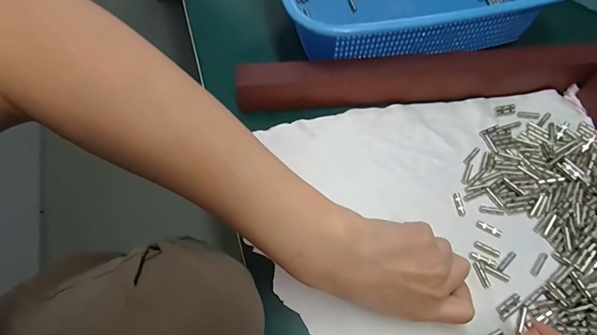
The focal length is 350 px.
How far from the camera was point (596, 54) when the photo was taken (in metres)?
0.316

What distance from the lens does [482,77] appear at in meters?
0.335

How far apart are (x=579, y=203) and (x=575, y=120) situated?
0.093 m

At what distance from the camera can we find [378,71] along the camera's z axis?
0.335m

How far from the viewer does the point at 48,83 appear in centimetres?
17.1

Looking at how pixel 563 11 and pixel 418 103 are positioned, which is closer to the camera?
pixel 418 103

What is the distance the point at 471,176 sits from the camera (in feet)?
1.000

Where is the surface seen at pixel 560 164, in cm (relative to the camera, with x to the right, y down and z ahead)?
(23.4, -0.2, 29.9)

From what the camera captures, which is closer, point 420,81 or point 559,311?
point 559,311

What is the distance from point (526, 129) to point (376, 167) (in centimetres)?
15.0

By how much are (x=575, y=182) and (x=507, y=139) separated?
6.5 cm

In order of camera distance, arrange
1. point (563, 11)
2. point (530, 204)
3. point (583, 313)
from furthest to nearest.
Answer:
point (563, 11) → point (530, 204) → point (583, 313)

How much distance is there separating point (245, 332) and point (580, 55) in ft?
1.236

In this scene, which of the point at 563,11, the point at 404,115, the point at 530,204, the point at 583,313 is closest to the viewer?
the point at 583,313

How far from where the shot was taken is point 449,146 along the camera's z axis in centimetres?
32.1

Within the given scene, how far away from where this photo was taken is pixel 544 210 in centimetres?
28.3

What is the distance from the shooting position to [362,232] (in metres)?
0.202

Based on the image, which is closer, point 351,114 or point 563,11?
point 351,114

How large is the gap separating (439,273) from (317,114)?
0.190 m

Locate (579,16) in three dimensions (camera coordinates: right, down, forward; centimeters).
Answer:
(32.4, -17.4, 39.4)

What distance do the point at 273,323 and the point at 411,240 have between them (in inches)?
4.65

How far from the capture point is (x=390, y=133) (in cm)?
33.0

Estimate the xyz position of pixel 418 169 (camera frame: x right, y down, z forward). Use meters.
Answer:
(0.111, 0.002, 0.315)
